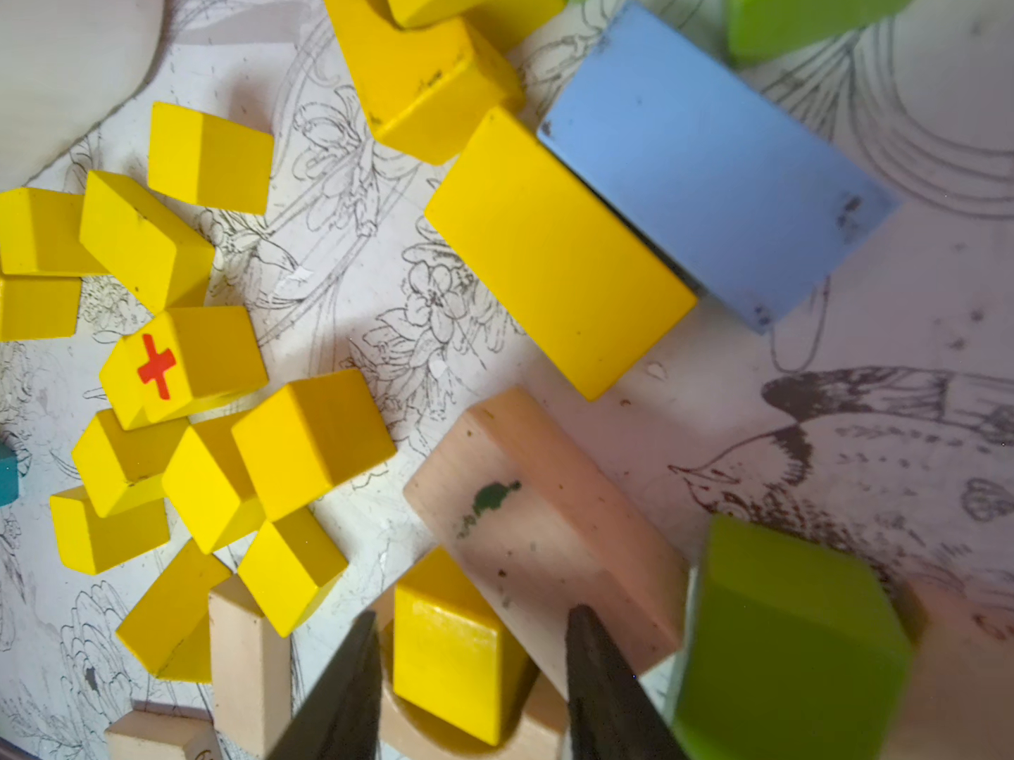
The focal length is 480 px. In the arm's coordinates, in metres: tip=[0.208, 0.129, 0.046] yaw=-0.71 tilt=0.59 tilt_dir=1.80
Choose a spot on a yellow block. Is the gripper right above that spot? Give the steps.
Yellow block: pixel (453, 656)
Going straight down, the gripper lands at: (500, 606)
Error right in the picture ≈ -0.012 m
Error up in the picture ≈ -0.015 m
Picture right, in the arm's axes = (cos(yaw), sin(yaw)) = (cos(-0.71), sin(-0.71)) = (0.758, -0.652)
Picture up, in the arm's axes = (-sin(yaw), cos(yaw)) = (0.652, 0.758)
Move = error right × picture right + error up × picture up = -0.012 × (0.758, -0.652) + (-0.015) × (0.652, 0.758) = (-0.019, -0.004) m
Goal = tip + move = (0.208, 0.129) + (-0.019, -0.004) = (0.189, 0.125) m
Distance to move = √((-0.019)² + (-0.004)²) = 0.019 m
Lined up (within 0.02 m)? 0.019 < 0.02, so yes
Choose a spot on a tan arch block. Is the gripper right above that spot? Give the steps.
Tan arch block: pixel (469, 758)
Going straight down, the gripper lands at: (500, 606)
Error right in the picture ≈ -0.009 m
Error up in the picture ≈ -0.039 m
Picture right, in the arm's axes = (cos(yaw), sin(yaw)) = (cos(-0.71), sin(-0.71)) = (0.758, -0.652)
Picture up, in the arm's axes = (-sin(yaw), cos(yaw)) = (0.652, 0.758)
Move = error right × picture right + error up × picture up = -0.009 × (0.758, -0.652) + (-0.039) × (0.652, 0.758) = (-0.032, -0.024) m
Goal = tip + move = (0.208, 0.129) + (-0.032, -0.024) = (0.176, 0.105) m
Distance to move = √((-0.032)² + (-0.024)²) = 0.040 m
Lined up (within 0.02 m)? 0.040 ≥ 0.02, so no
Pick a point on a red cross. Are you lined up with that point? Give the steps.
Red cross: pixel (156, 367)
Going straight down, the gripper lands at: (500, 606)
Error right in the picture ≈ -0.122 m
Error up in the picture ≈ 0.043 m
Picture right, in the arm's axes = (cos(yaw), sin(yaw)) = (cos(-0.71), sin(-0.71)) = (0.758, -0.652)
Picture up, in the arm's axes = (-sin(yaw), cos(yaw)) = (0.652, 0.758)
Move = error right × picture right + error up × picture up = -0.122 × (0.758, -0.652) + 0.043 × (0.652, 0.758) = (-0.064, 0.112) m
Goal = tip + move = (0.208, 0.129) + (-0.064, 0.112) = (0.144, 0.241) m
Distance to move = √((-0.064)² + 0.112²) = 0.129 m
Lined up (within 0.02 m)? 0.129 ≥ 0.02, so no
